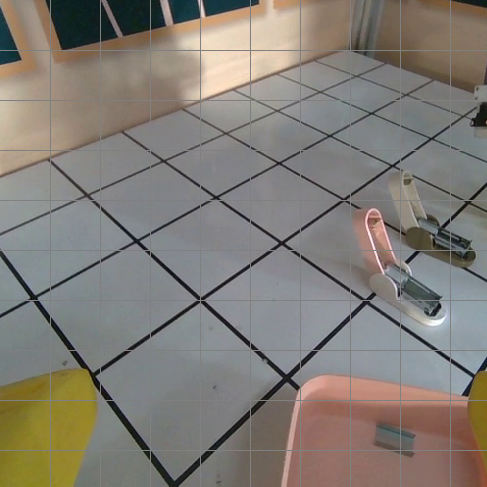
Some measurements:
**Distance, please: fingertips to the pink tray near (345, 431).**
Roughly 7.8 inches.

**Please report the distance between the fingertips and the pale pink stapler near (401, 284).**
Roughly 10.3 inches.

